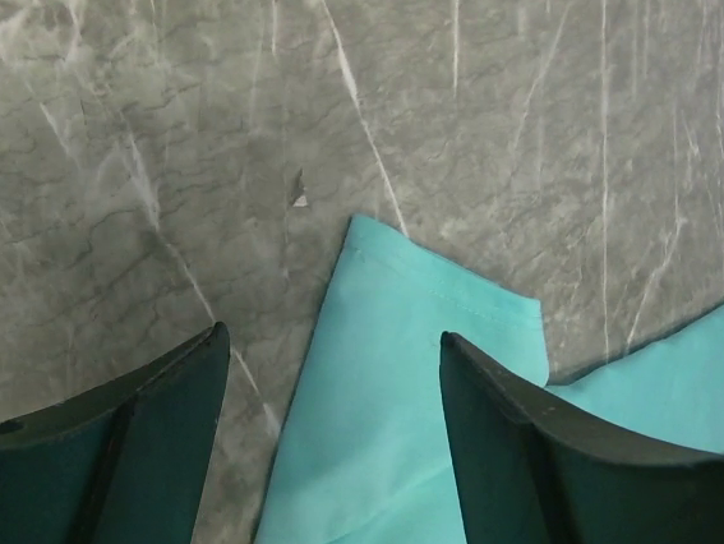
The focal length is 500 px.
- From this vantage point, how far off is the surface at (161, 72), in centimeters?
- The depth is 17.0 centimeters.
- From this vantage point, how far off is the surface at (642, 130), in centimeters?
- The depth is 37.7 centimeters.
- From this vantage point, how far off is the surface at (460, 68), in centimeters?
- The depth is 25.8 centimeters.
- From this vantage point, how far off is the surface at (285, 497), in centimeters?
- The depth is 19.9 centimeters.
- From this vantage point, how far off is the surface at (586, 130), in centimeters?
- The depth is 33.0 centimeters.
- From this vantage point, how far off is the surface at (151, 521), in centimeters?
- The depth is 9.3 centimeters.
